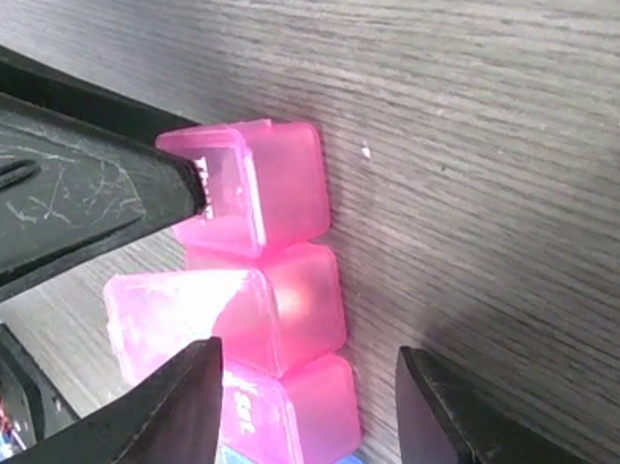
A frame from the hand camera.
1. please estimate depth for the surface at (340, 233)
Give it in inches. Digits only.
6.3
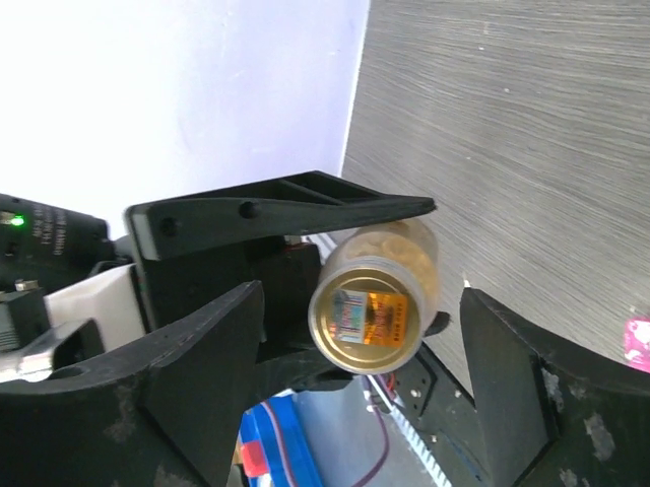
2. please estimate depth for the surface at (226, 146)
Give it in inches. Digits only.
26.6
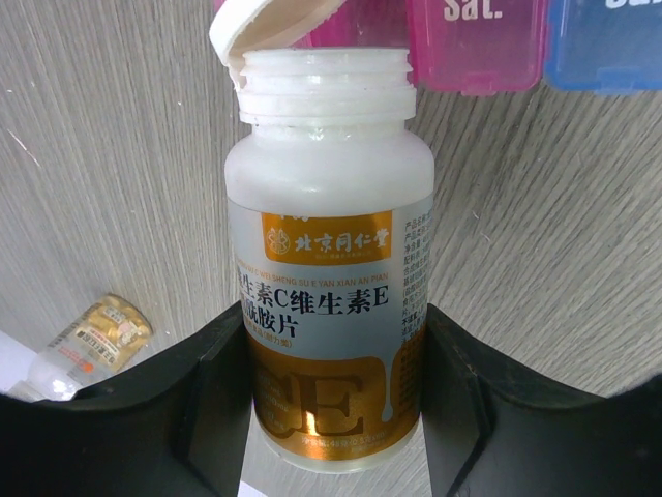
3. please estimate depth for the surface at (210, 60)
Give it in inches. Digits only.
6.5
